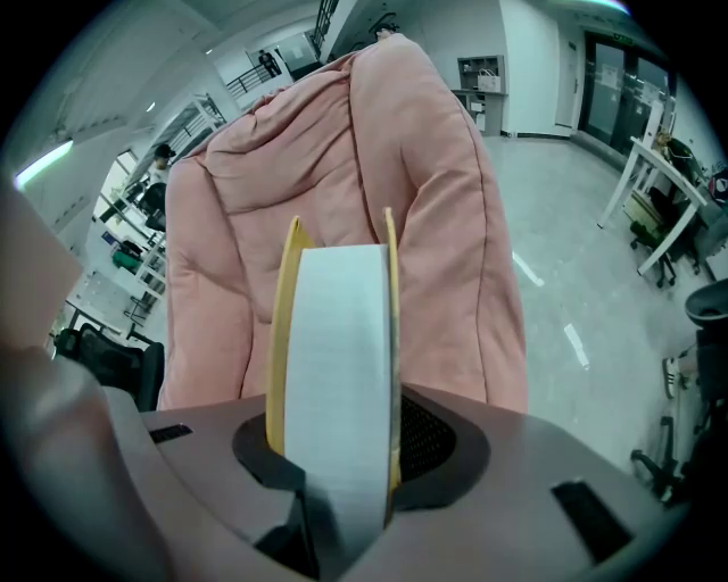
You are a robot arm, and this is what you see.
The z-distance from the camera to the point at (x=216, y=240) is 0.325 m.
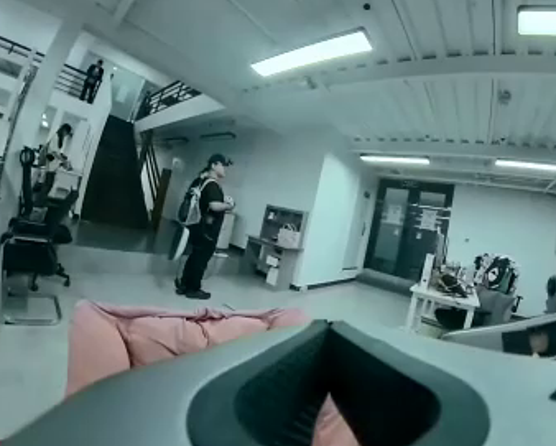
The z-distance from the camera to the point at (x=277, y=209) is 4.285 m.
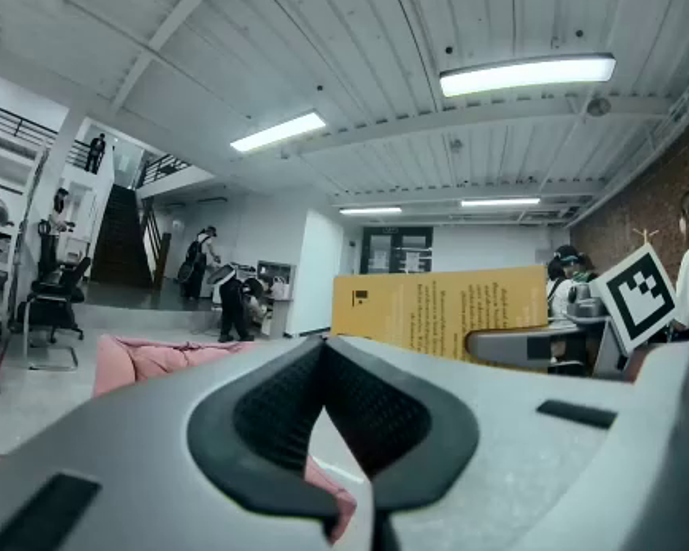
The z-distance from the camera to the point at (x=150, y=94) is 1.651 m.
